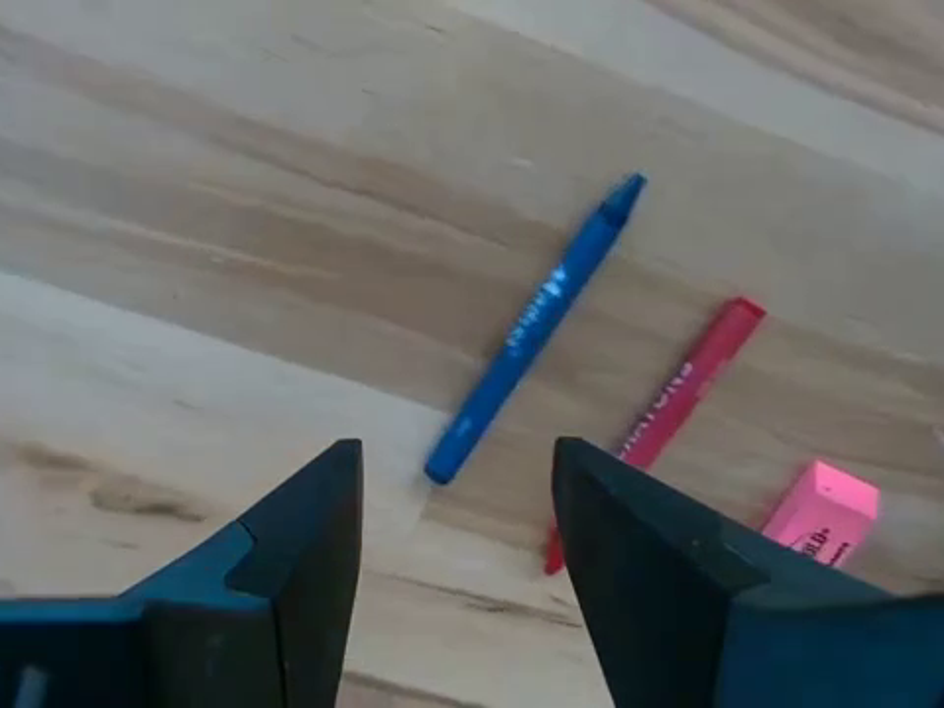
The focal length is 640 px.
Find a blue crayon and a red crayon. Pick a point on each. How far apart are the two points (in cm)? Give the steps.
Blue crayon: pixel (531, 333), depth ≈ 15.2 cm
Red crayon: pixel (740, 315), depth ≈ 15.1 cm
Difference across the image ≈ 5.0 cm
Depth difference = 15.2 − 15.1 = 0.1 cm
Distance = √(difference across the image² + depth difference²) = √(5.0² + 0.1²) = 5.0 cm
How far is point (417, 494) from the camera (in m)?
0.169
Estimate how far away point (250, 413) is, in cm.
16.2
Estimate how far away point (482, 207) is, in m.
0.147
